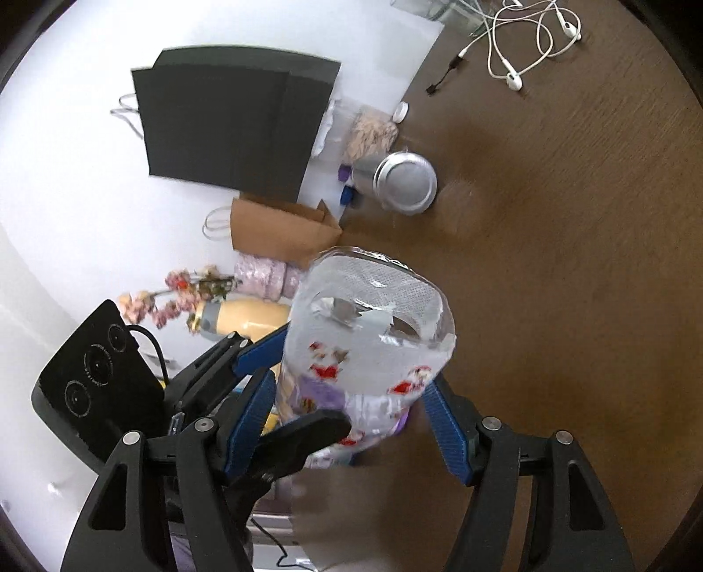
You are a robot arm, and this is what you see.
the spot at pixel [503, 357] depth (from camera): 14.3 centimetres
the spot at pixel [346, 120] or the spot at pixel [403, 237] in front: the spot at pixel [403, 237]
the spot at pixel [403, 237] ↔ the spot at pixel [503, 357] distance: 19.7 centimetres
